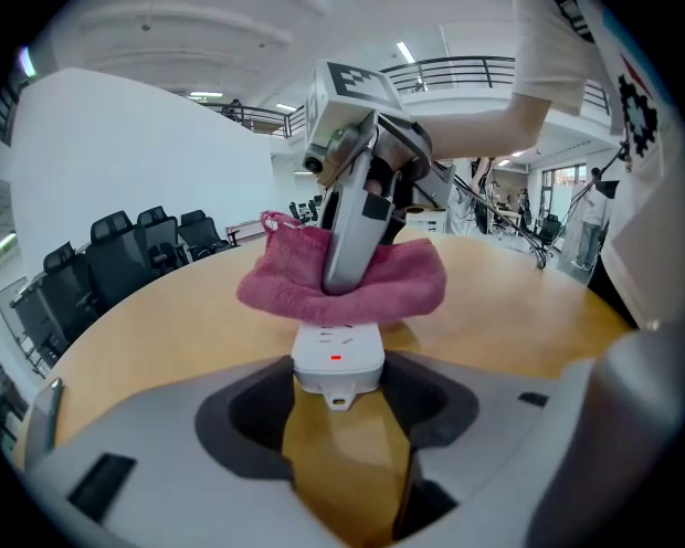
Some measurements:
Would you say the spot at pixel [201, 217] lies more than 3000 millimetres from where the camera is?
No.
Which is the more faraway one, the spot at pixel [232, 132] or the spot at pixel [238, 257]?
The spot at pixel [232, 132].
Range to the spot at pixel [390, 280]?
Around 136 millimetres.
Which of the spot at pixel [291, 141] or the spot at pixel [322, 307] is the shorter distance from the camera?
The spot at pixel [322, 307].
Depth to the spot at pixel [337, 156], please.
Around 119 millimetres.
